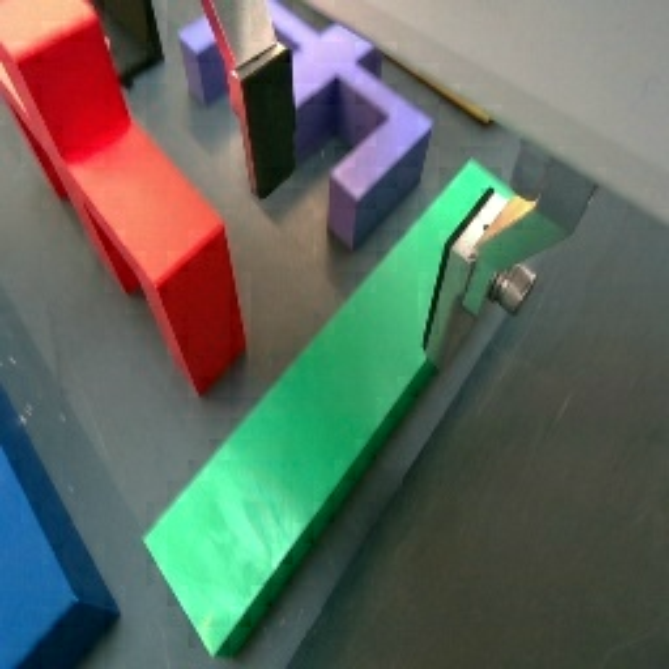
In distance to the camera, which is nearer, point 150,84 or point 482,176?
point 482,176

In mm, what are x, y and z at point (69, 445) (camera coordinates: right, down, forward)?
(-117, 38, 184)

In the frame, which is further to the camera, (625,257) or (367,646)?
(625,257)

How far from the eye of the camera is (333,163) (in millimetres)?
263

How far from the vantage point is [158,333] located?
208mm

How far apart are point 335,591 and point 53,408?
0.144m

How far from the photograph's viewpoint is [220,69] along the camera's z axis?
273 millimetres

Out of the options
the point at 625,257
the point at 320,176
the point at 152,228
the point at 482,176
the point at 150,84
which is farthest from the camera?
the point at 150,84

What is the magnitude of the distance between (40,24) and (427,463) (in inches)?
7.34

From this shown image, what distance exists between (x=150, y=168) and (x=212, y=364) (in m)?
0.069

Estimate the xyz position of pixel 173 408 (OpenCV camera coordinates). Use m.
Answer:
(-0.073, 0.027, 0.192)

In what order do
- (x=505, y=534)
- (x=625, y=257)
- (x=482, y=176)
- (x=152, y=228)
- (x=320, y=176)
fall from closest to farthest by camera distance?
(x=505, y=534) → (x=152, y=228) → (x=625, y=257) → (x=482, y=176) → (x=320, y=176)

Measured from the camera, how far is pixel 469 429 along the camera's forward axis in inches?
6.64

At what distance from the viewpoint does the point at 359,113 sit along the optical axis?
25.3 centimetres

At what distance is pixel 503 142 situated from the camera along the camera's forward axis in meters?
0.278

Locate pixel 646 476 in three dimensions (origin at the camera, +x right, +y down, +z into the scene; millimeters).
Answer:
(91, 30, 114)

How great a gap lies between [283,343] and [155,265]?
80 mm

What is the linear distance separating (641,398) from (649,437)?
1.4 centimetres

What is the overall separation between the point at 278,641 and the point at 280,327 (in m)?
0.107

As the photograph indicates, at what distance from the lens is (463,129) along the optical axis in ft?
0.923

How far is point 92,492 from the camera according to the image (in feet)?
0.577

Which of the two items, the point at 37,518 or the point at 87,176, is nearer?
the point at 37,518

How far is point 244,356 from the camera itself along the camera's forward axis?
205 millimetres
